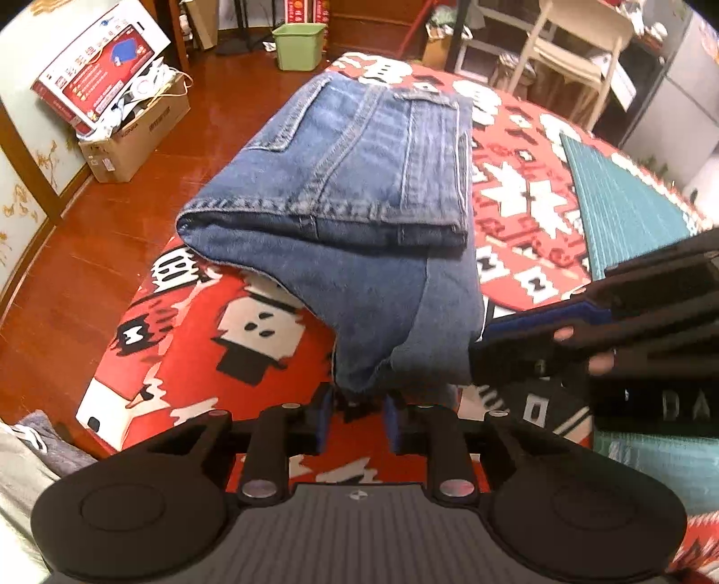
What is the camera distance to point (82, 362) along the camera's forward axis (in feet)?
2.161

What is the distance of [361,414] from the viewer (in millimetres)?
178

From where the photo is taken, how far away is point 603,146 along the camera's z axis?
0.367 meters

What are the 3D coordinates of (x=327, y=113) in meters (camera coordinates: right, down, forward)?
(-0.027, -0.169, 0.246)

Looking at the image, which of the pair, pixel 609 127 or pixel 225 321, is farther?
pixel 609 127

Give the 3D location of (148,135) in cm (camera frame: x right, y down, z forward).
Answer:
(-79.1, -66.4, 93.7)

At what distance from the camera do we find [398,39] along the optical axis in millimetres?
1218

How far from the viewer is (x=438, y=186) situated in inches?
8.71

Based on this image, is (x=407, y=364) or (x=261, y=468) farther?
(x=407, y=364)

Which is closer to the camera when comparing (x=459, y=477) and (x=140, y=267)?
(x=459, y=477)

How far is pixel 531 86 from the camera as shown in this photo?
122.1 centimetres

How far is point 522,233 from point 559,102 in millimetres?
1558

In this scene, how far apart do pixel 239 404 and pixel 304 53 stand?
67.53 inches

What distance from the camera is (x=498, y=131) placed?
32.4cm

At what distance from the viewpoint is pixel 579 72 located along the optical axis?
30.94 inches

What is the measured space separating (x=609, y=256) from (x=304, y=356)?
288mm

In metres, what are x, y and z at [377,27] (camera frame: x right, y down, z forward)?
(0.088, -1.400, 1.193)

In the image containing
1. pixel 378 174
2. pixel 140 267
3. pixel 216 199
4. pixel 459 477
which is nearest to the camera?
pixel 459 477

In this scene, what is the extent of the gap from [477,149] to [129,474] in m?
0.362

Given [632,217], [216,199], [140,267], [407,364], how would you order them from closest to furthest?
[407,364]
[216,199]
[632,217]
[140,267]

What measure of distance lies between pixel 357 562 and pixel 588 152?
50.5 cm

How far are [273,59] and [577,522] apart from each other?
6.855 ft

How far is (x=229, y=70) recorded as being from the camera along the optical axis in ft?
4.485
